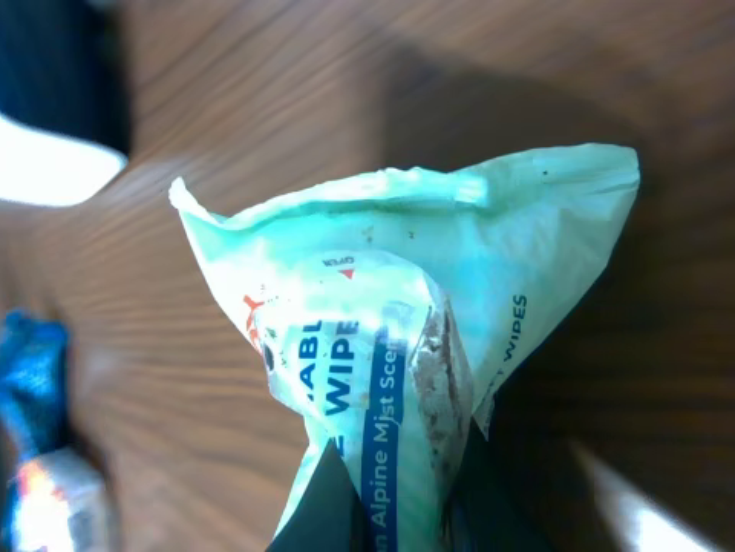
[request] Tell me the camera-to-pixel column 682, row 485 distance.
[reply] Around 0.083m.
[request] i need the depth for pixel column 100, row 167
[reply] 0.239m.
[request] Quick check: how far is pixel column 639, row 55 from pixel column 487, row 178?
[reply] I get 0.033m.
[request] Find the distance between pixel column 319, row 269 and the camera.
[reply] The camera is 0.088m from pixel column 319, row 269.
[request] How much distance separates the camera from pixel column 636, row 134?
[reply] Maybe 0.083m.
